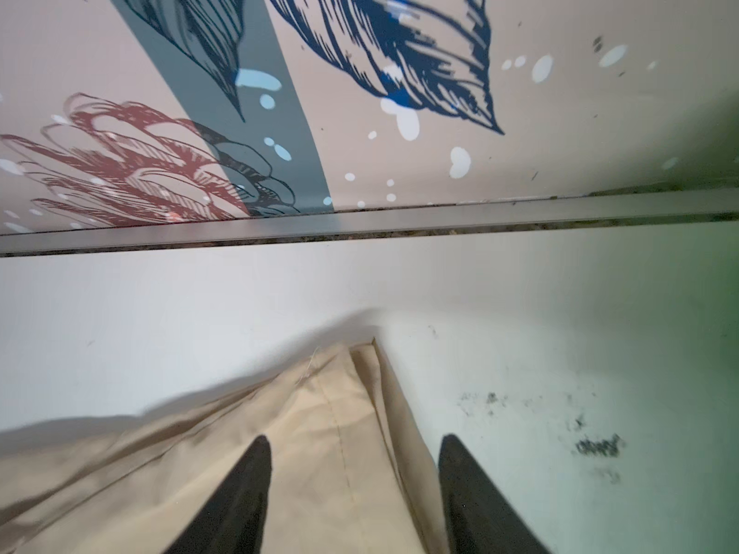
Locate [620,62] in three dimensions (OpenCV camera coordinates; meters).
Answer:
(0.150, -0.121, 0.192)

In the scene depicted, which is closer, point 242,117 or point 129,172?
point 242,117

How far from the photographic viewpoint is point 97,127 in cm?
22.8

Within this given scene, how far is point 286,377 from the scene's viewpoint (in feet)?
0.66

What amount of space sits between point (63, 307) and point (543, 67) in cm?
42.2

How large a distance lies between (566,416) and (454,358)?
0.238ft

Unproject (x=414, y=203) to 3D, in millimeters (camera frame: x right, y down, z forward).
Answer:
(42, -65, 292)

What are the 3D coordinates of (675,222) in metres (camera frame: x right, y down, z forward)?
(0.232, -0.039, 0.247)

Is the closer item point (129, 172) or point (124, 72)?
point (124, 72)

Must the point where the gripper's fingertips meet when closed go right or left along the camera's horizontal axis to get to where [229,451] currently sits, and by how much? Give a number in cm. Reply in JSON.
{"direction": "left", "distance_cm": 7.9}

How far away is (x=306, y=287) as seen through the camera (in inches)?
9.99

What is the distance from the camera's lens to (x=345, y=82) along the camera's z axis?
0.659 feet

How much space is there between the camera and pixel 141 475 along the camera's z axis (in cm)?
17.9

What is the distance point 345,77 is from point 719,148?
0.923 feet

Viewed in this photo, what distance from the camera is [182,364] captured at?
0.790 feet

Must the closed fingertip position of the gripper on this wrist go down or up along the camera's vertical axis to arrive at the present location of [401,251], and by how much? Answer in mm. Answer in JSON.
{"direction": "up", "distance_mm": 69}

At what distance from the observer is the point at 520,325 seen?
22.5cm

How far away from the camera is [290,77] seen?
7.77 inches

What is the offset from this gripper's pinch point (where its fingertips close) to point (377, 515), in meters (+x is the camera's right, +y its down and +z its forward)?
(0.009, 0.082, 0.090)

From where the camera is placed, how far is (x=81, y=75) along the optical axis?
194 mm

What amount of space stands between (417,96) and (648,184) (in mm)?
215

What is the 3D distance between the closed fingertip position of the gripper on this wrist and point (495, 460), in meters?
0.14

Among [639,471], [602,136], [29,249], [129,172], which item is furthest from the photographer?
[29,249]

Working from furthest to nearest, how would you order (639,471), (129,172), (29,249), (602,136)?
1. (29,249)
2. (129,172)
3. (602,136)
4. (639,471)

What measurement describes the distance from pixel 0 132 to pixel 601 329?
18.44 inches

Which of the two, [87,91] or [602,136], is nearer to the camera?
[87,91]

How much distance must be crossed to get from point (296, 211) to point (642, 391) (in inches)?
11.49
